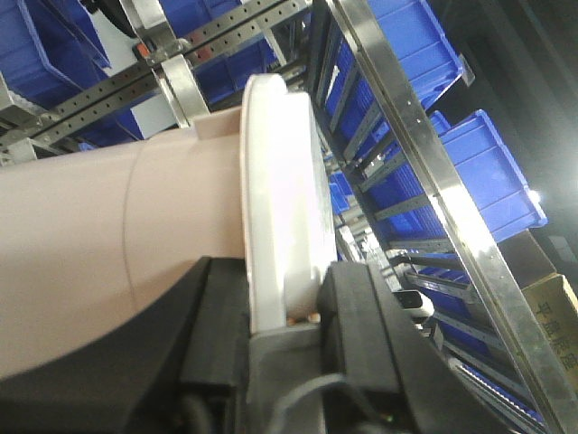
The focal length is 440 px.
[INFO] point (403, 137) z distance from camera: 103.2 cm
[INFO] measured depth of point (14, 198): 12.9 cm
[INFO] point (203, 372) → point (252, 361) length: 1.9 cm
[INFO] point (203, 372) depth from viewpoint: 7.5 cm
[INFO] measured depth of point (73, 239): 11.9 cm
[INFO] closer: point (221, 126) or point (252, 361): point (252, 361)
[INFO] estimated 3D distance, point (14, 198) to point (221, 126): 6.3 cm
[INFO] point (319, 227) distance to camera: 10.9 cm
